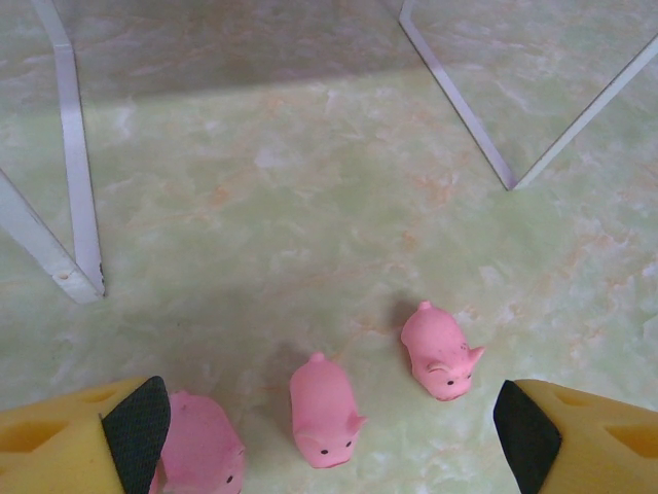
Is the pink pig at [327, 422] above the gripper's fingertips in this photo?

no

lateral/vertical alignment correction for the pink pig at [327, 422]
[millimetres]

3mm left; 79mm down

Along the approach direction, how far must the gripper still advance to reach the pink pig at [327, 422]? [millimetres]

about 47mm

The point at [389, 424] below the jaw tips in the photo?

yes

